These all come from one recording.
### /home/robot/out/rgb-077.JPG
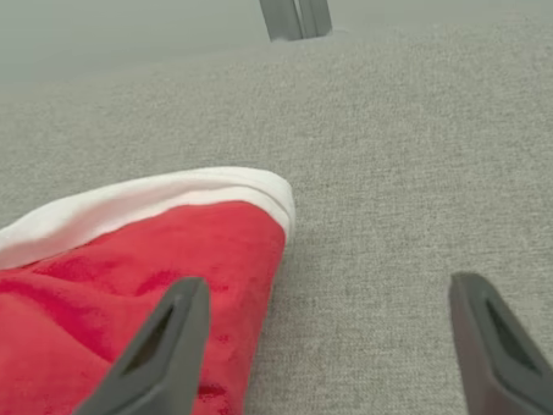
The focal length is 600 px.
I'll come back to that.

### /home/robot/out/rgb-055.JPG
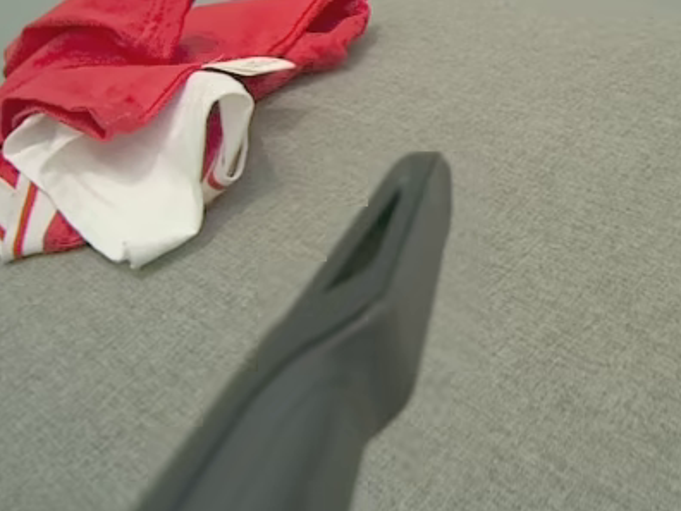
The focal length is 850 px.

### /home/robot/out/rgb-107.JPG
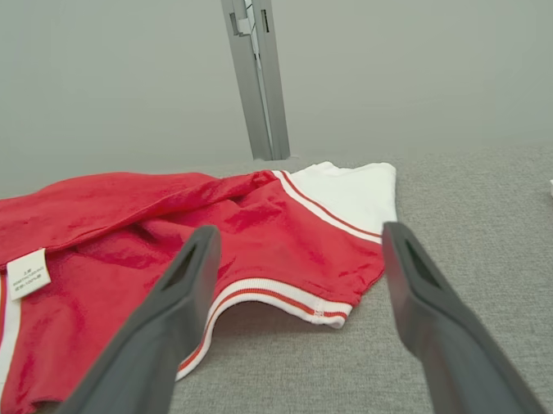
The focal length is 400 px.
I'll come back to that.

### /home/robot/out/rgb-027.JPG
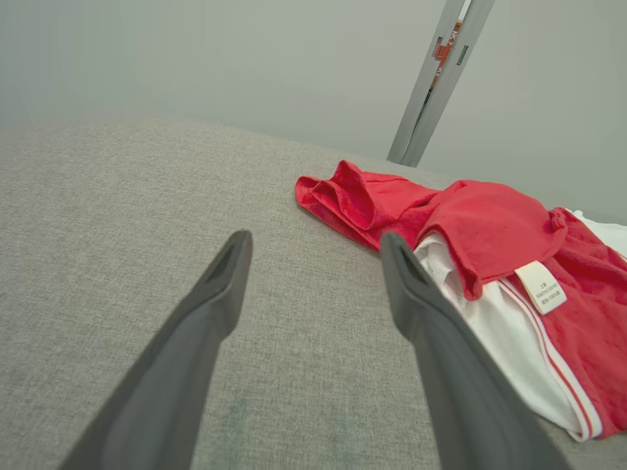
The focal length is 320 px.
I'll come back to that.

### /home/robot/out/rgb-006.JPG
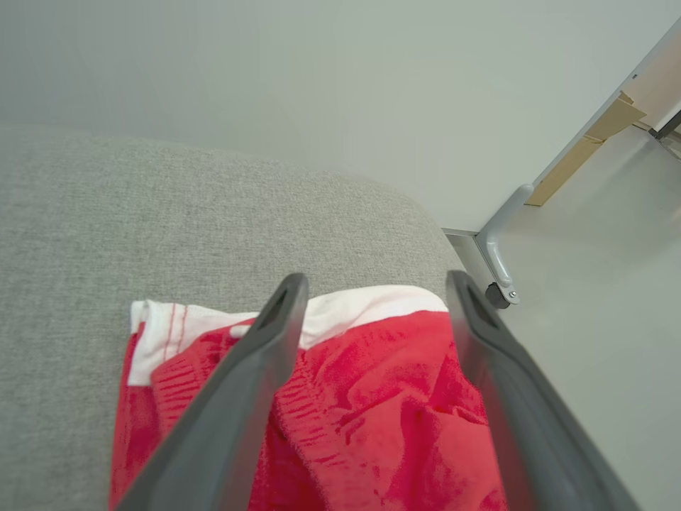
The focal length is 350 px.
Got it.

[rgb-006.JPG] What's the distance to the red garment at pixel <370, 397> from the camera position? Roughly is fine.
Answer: About 5 inches
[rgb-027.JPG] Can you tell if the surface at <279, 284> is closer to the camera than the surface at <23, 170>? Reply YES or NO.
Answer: YES
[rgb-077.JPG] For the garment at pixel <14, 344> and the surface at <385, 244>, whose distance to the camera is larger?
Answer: The surface at <385, 244>
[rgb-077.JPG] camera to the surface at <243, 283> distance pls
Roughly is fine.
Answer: About 7 inches
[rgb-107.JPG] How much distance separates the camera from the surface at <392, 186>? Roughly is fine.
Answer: About 14 inches
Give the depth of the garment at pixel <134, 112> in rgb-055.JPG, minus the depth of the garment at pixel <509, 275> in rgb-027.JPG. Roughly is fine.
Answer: 7 inches
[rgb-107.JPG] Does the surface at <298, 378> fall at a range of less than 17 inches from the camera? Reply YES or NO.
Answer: YES
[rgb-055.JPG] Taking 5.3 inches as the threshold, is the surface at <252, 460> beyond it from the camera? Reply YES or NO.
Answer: NO
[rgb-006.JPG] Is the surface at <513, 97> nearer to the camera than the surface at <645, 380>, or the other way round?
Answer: The surface at <513, 97>
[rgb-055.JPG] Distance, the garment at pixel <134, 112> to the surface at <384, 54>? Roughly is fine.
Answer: About 5 inches
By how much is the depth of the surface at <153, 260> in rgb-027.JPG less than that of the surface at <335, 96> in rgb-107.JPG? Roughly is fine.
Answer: 20 inches
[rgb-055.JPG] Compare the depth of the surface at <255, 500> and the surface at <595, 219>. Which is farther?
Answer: The surface at <595, 219>
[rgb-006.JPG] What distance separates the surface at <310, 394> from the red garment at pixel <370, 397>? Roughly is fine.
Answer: About 1 inch
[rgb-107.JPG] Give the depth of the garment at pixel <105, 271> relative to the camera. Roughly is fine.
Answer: About 11 inches
